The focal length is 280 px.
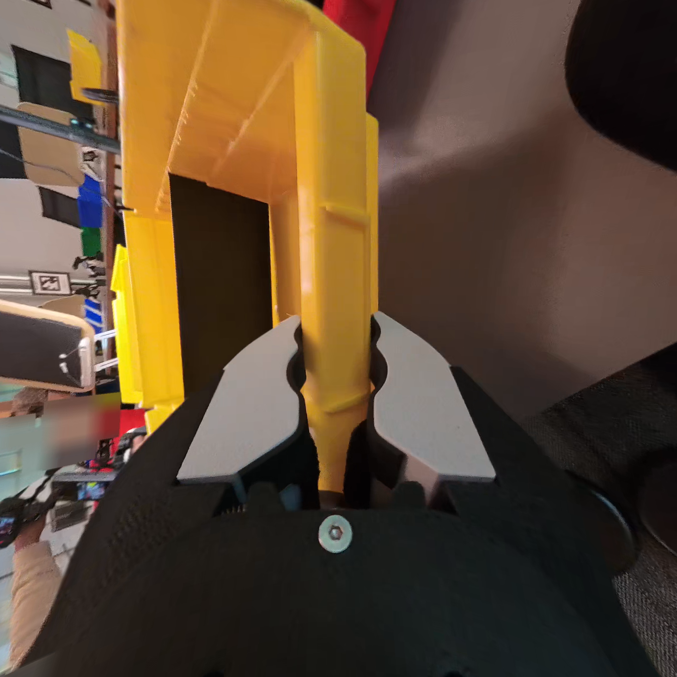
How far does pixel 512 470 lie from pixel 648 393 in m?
0.80

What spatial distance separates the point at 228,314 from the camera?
232mm

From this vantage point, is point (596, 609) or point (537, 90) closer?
point (596, 609)

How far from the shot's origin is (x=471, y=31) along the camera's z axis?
0.14 meters

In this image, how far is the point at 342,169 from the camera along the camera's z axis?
0.349 feet

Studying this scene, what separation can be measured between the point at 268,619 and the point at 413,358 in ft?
0.25

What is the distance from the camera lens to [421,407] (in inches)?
3.09

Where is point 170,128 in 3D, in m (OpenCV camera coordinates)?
(-0.092, -0.115, 0.156)

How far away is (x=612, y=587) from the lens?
1.83 inches

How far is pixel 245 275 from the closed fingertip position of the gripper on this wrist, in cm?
12.5

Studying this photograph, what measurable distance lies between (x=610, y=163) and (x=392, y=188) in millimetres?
107

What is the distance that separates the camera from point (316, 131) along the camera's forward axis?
100mm

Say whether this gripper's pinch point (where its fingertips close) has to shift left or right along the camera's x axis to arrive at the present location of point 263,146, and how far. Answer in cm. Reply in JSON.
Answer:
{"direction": "left", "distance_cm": 4.2}

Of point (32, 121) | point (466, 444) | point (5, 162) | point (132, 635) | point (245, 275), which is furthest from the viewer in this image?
point (5, 162)

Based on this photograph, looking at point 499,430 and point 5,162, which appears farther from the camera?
point 5,162

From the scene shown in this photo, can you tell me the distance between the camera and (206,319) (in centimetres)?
22.3

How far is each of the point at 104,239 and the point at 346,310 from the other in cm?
226.8

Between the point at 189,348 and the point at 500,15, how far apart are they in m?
0.26

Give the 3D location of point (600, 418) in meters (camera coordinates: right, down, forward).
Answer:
(0.591, 0.180, 0.641)

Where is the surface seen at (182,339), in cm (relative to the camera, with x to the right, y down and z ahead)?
(-11.8, 0.0, 21.4)

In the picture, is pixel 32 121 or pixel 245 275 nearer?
pixel 245 275

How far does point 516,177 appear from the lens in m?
0.13

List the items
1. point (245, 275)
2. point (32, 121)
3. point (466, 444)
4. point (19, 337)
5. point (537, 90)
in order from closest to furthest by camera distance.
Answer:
point (466, 444)
point (537, 90)
point (245, 275)
point (32, 121)
point (19, 337)

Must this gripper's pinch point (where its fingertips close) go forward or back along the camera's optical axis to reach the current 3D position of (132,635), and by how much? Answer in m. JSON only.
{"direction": "back", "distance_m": 0.104}

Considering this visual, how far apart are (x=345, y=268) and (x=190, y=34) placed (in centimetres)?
10.0

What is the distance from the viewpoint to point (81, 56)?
1.26 meters

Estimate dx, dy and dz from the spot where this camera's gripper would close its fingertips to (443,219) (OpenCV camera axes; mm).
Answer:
(60, -58, 18)
